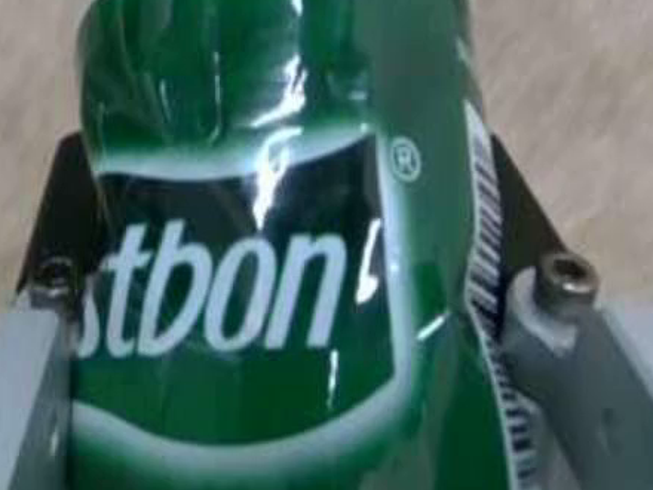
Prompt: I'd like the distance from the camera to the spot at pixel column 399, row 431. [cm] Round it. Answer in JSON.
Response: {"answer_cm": 8}

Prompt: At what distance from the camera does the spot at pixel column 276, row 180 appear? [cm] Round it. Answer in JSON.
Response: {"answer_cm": 9}

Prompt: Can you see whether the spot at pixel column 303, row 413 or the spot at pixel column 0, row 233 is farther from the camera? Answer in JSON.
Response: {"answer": "spot at pixel column 0, row 233"}

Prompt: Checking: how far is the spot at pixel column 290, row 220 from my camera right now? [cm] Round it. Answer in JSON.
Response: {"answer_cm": 9}

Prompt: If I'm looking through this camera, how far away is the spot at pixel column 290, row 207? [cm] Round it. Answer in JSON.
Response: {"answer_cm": 9}

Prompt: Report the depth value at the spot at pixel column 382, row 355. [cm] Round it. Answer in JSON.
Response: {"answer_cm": 9}

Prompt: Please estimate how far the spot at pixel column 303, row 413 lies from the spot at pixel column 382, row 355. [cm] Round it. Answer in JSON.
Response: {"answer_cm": 1}

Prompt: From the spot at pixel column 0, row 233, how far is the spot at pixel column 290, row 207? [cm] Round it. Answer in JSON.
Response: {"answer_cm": 24}

